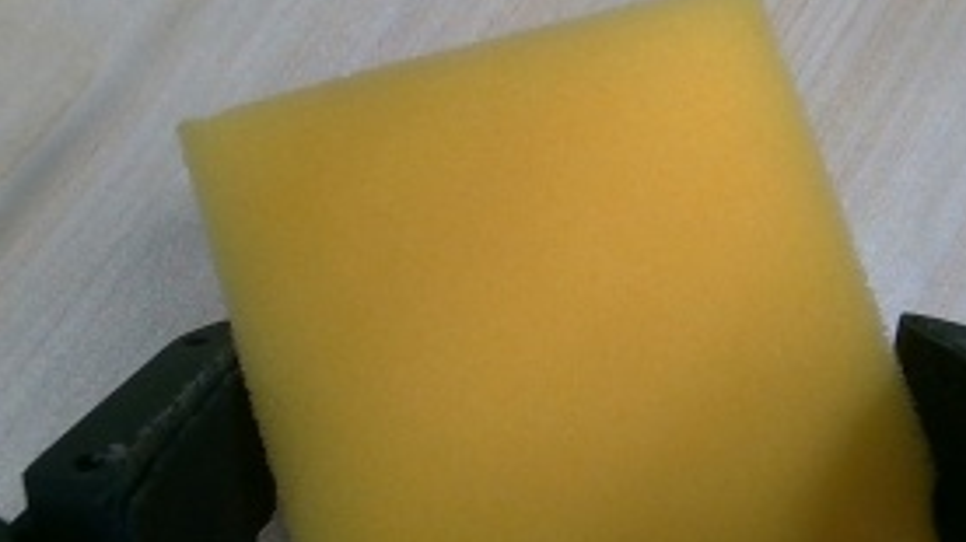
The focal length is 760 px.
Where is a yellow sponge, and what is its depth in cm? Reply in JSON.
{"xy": [600, 456], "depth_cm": 7.8}
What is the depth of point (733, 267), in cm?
8.1
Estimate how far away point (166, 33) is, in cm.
11.5
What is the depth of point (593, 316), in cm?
7.9
